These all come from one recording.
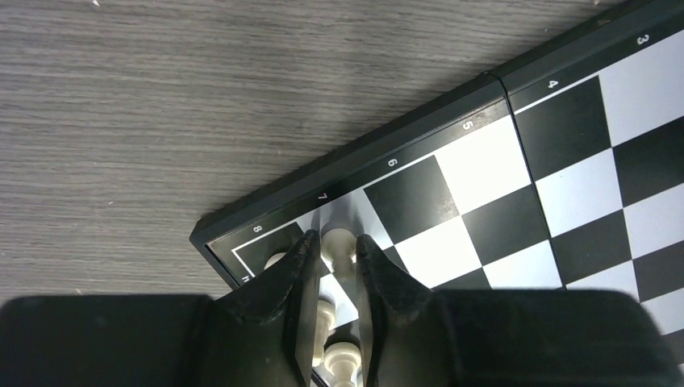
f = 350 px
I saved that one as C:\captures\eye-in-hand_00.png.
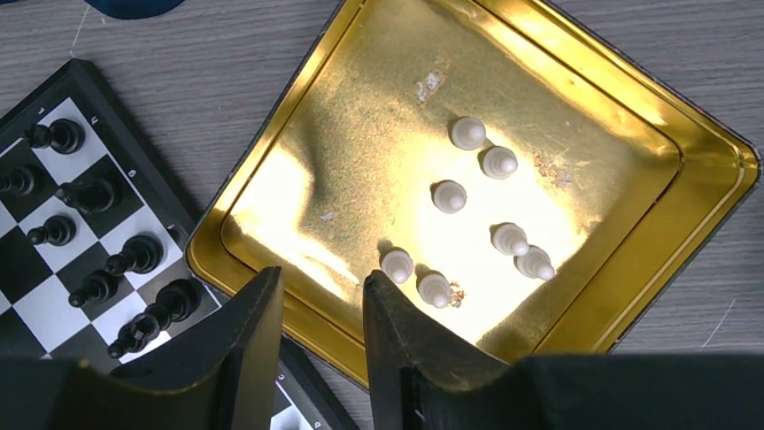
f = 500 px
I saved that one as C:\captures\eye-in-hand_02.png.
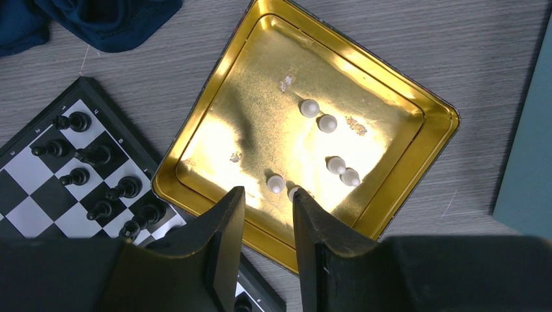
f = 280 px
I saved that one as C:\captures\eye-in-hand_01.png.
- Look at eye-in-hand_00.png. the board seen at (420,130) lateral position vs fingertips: 3.3 cm right
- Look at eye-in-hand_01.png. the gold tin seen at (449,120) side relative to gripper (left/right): right
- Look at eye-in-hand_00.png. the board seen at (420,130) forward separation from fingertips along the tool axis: 2.3 cm
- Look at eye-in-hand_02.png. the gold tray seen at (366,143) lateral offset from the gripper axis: 2.1 cm right
